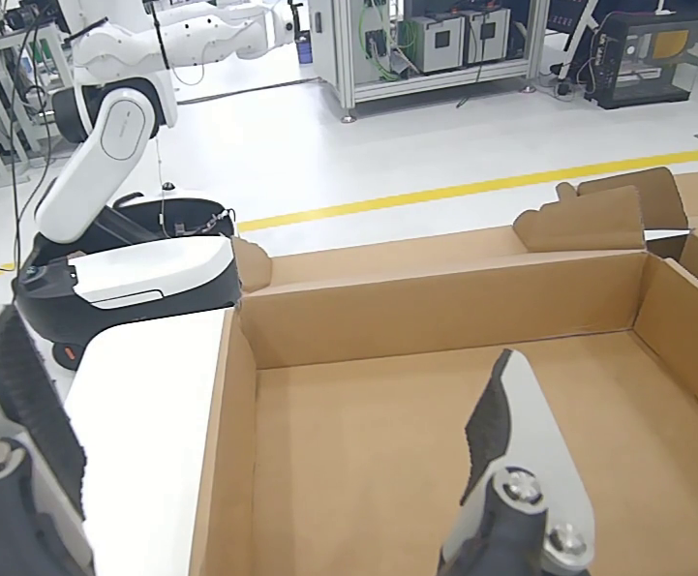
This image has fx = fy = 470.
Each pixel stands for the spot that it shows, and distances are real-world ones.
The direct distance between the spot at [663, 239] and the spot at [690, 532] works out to 226 mm.
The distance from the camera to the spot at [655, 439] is 315 mm.
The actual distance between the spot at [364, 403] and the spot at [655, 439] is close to 184 mm.
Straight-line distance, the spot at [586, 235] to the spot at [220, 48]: 861 mm.
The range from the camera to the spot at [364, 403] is 349 mm.
